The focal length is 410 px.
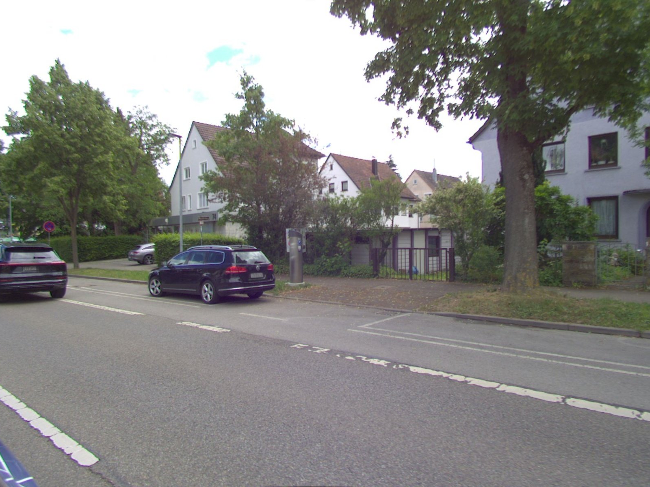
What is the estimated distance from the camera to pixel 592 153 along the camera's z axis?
1761 centimetres

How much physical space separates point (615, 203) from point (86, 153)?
2743 cm

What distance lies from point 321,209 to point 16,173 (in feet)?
56.3

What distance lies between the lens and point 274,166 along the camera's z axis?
17.0 meters

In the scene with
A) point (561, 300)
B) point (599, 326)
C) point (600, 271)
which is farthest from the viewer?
point (600, 271)

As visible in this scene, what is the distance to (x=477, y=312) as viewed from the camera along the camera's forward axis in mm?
8491

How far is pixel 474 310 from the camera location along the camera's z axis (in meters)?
8.59

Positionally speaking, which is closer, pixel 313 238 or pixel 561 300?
pixel 561 300

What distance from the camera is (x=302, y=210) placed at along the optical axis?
709 inches

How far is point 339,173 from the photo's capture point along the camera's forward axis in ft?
152

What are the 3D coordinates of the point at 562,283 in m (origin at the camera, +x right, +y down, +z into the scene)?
(6.49, 1.05, 11.29)

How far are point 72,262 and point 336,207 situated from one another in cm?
985

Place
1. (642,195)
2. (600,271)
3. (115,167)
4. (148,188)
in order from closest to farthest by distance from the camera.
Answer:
(600,271) < (642,195) < (115,167) < (148,188)

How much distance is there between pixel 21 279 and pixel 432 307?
10.1 metres

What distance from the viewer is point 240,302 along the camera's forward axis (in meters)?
10.9

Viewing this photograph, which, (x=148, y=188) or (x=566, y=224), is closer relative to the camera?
(x=566, y=224)

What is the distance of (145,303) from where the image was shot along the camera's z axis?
35.6 feet

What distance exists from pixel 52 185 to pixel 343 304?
1851cm

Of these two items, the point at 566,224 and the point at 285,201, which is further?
the point at 285,201

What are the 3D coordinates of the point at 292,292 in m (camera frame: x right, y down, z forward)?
(-1.01, 1.47, 12.39)

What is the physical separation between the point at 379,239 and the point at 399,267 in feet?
6.23

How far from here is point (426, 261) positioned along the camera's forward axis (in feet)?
62.6

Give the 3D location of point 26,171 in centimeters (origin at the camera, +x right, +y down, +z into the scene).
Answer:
(-1607, -380, 2137)
